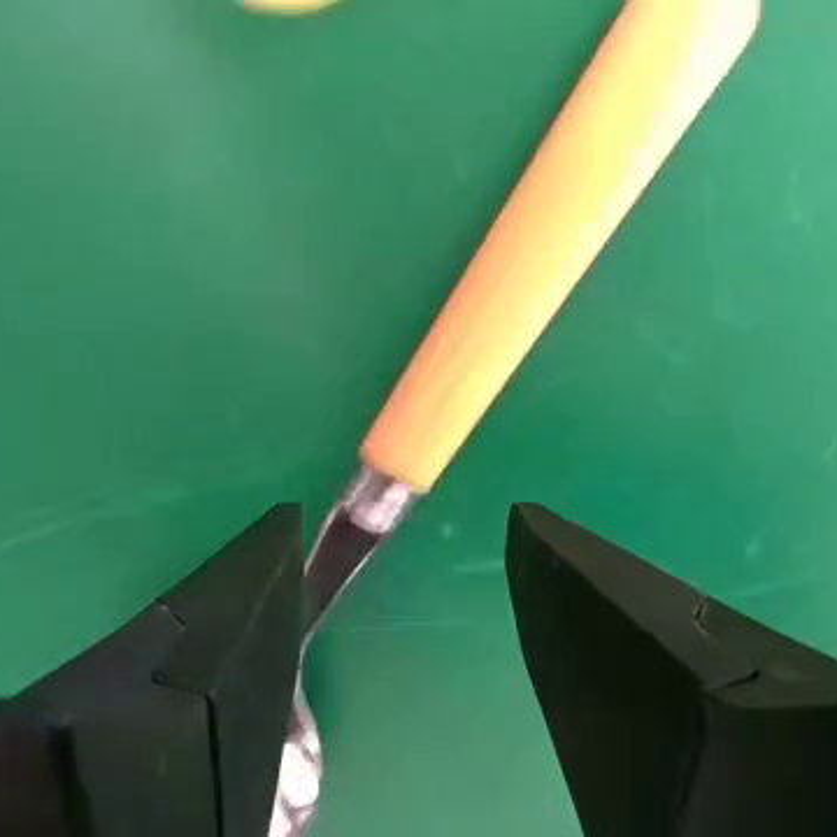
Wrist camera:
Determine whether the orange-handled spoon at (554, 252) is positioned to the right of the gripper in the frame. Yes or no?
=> Yes
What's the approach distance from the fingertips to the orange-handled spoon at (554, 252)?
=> Roughly 2.1cm
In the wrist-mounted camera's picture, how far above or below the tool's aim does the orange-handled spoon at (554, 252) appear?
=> Up: 3.8cm
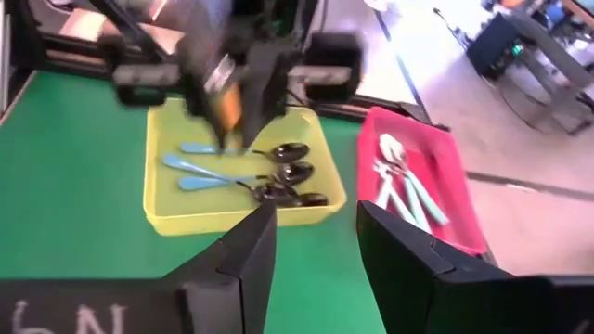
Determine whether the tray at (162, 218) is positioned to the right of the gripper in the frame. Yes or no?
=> No
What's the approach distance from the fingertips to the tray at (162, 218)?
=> Roughly 19.1cm
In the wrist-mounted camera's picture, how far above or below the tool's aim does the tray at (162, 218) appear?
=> Down: 11.5cm
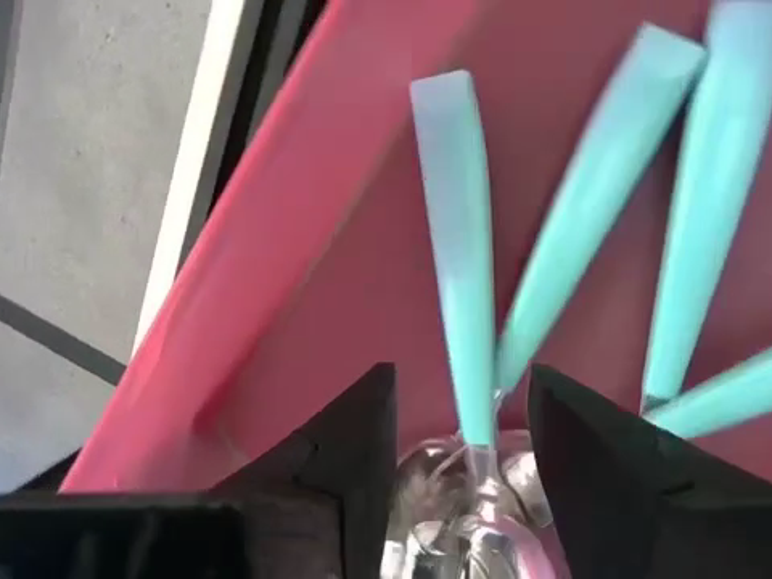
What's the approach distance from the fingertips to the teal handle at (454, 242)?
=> Roughly 5.5cm
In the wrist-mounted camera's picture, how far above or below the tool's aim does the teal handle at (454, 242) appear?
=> Up: 1.7cm
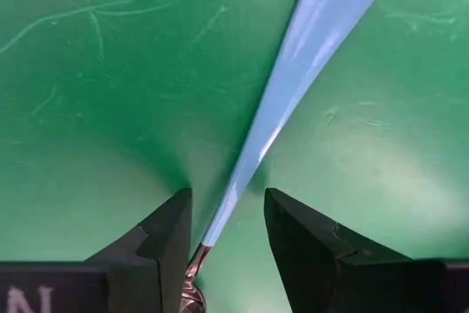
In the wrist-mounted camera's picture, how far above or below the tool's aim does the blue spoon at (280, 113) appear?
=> Up: 3.4cm
